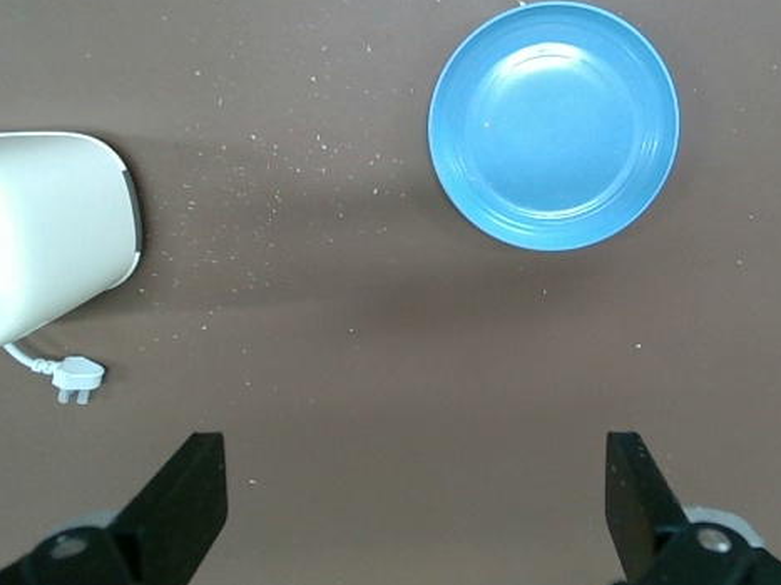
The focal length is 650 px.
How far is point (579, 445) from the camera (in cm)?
60.0
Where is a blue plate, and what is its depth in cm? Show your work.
Location: (556, 112)
Edge pixels: (428, 126), (678, 126)
Span in pixels = 678 - 428 = 250 px
Physical span ≈ 19.8 cm
Distance = focal length · physical span / span in pixels = 650 · 19.8 / 250 = 51.5 cm
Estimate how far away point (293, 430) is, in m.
0.60
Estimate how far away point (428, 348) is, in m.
0.58
